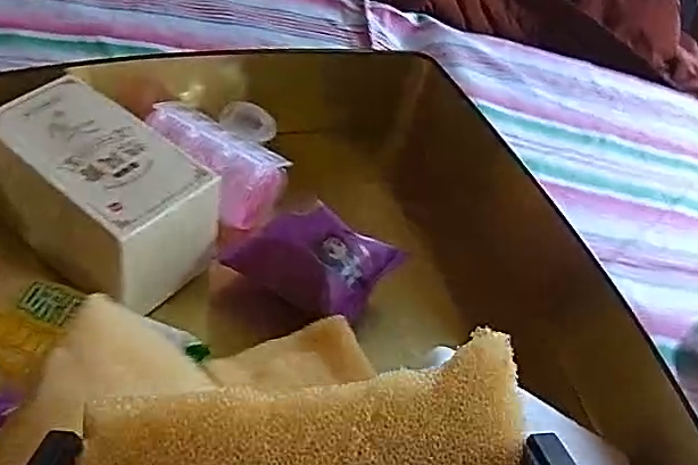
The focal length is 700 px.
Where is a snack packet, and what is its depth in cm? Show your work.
Position in the image: (314, 259)
Opposite edges: (286, 300), (336, 216)
Size in the image = sqrt((336 - 286)**2 + (300 - 216)**2) = 98 px
Physical size ~ 3.9 cm
Depth = focal length * physical size / size in the image = 700 * 3.9 / 98 = 27.9 cm
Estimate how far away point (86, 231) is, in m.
0.24
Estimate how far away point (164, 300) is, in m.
0.28
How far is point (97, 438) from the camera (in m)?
0.10
